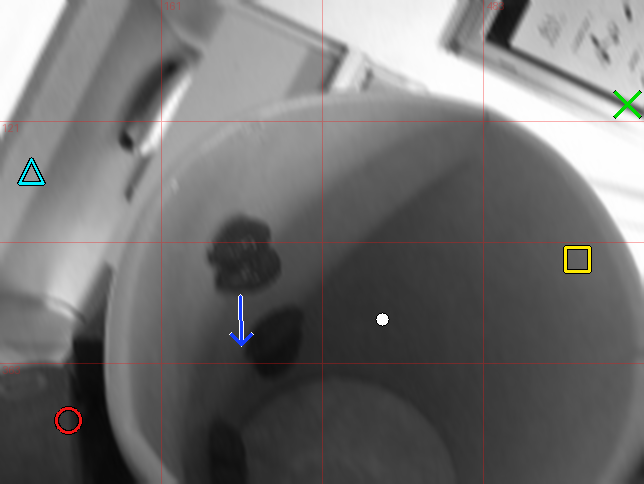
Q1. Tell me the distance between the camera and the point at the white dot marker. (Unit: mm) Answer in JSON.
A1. {"result_mm": 148}

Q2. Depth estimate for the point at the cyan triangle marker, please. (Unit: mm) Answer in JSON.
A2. {"result_mm": 1508}

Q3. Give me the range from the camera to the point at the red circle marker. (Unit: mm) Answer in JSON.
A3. {"result_mm": 61}

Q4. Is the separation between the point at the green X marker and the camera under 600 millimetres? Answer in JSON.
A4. {"result": false}

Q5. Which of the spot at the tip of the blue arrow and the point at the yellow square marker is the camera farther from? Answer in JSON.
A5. {"result": "spot at the tip of the blue arrow"}

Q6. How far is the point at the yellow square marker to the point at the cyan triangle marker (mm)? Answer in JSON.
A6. {"result_mm": 1673}

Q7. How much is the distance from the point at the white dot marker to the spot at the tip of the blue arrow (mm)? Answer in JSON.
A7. {"result_mm": 41}

